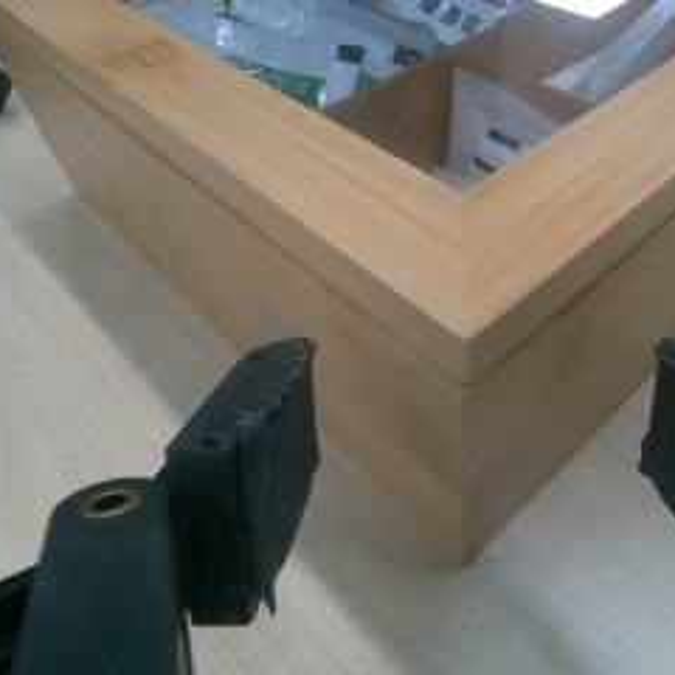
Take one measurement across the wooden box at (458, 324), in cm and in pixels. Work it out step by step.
Physical size ≈ 13.0 cm
Opposite edges: (458, 49), (458, 555)
Size in the image = 555 - 49 = 506 px
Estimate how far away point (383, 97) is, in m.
0.154
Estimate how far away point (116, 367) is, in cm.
19.5
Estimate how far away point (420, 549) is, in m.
0.153
